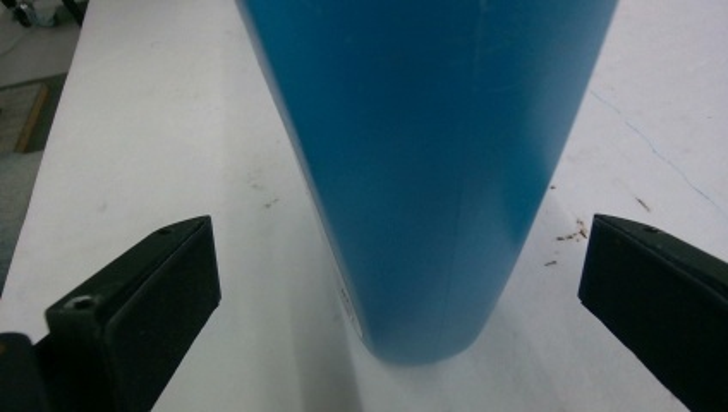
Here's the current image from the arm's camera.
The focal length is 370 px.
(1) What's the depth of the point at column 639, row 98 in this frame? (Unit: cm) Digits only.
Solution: 19.1
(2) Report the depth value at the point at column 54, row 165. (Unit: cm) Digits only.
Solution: 20.6
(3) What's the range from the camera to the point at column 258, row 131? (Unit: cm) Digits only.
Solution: 20.4
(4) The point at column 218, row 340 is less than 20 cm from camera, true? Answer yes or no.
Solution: yes
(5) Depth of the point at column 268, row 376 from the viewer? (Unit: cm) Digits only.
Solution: 13.1
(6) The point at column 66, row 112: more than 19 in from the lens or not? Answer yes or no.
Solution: no
